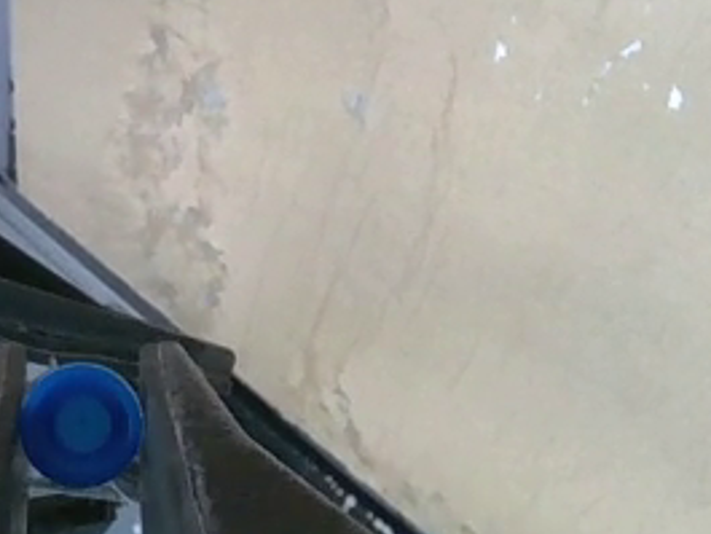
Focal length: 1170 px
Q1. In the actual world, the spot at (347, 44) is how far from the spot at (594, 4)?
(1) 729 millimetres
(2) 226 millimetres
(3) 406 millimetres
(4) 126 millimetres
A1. 4

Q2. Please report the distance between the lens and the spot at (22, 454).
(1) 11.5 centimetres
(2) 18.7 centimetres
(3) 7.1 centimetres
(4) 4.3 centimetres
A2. 1

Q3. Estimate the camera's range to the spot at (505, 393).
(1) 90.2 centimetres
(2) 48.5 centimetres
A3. 2

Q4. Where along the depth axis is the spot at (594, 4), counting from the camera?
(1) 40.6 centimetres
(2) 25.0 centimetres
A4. 1

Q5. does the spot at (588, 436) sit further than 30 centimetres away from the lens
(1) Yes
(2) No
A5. 1

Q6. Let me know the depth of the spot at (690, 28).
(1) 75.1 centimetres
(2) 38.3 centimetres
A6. 2

